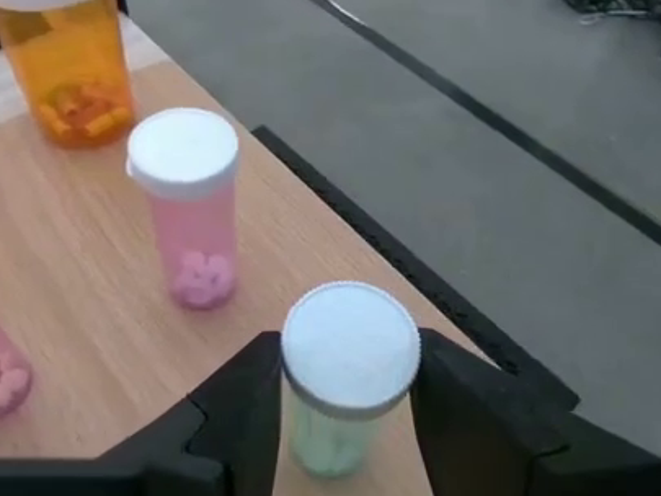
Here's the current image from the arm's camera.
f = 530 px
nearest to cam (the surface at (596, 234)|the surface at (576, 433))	the surface at (576, 433)
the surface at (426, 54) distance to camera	205 cm
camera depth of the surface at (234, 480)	6 cm
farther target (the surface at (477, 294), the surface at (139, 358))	the surface at (477, 294)
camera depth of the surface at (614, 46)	223 cm
